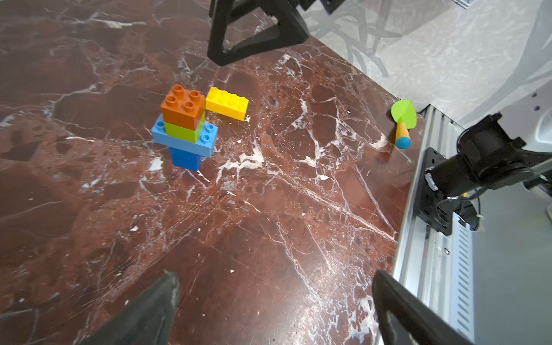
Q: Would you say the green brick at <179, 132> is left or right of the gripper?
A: That's left.
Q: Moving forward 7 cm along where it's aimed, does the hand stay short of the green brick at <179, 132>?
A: yep
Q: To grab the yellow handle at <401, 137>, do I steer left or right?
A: From what I can see, right.
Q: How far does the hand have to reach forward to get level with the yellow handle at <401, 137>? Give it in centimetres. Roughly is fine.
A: Around 32 cm to go.
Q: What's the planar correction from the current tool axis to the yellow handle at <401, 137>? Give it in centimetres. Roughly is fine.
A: Move the gripper 26 cm to the right and 3 cm down.
